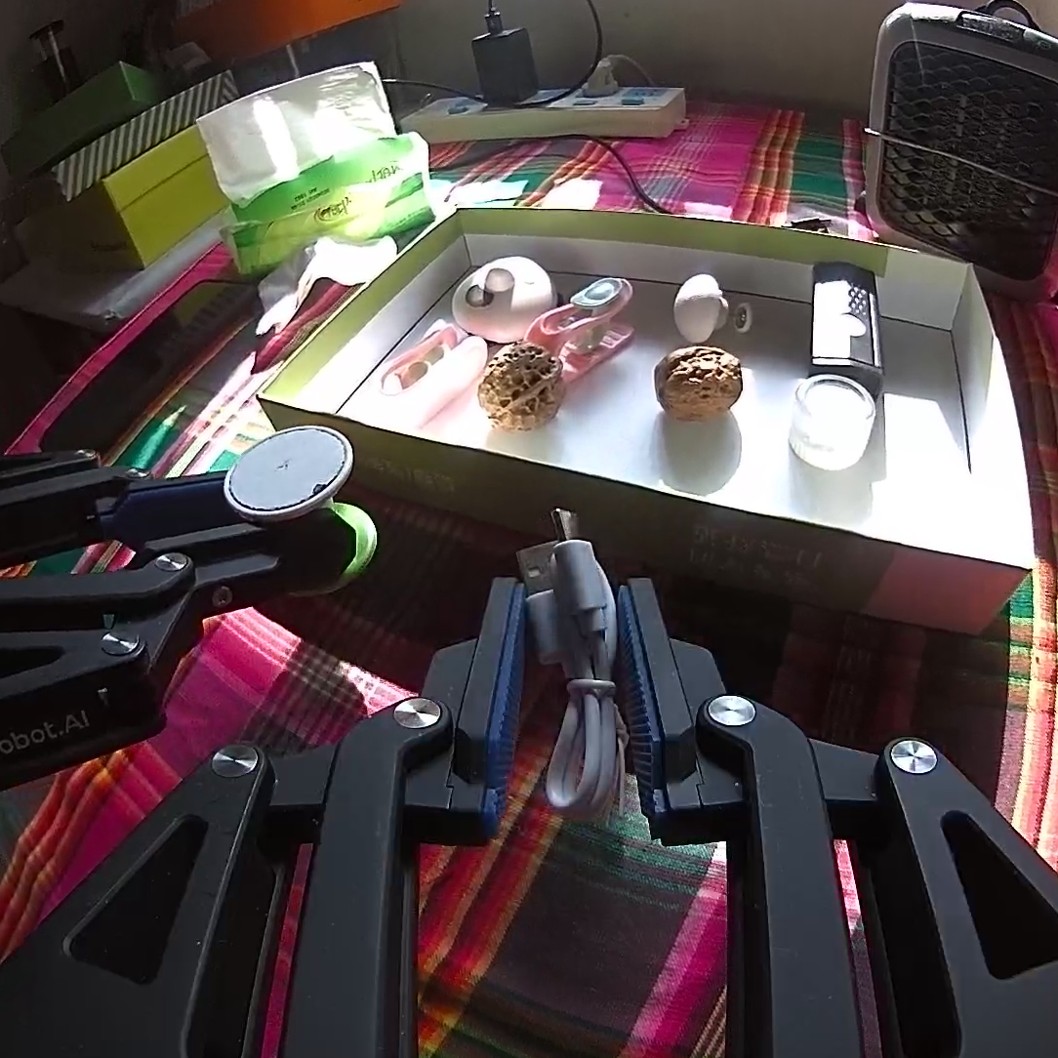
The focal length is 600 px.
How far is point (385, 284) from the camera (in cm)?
24.4
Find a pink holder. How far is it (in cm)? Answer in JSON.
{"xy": [582, 335], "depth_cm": 21.9}
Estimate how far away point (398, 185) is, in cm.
32.9
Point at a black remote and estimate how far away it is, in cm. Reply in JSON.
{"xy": [848, 344], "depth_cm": 18.8}
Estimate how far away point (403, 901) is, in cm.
5.0
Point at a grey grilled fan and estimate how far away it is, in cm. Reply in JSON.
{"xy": [984, 132], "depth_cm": 18.9}
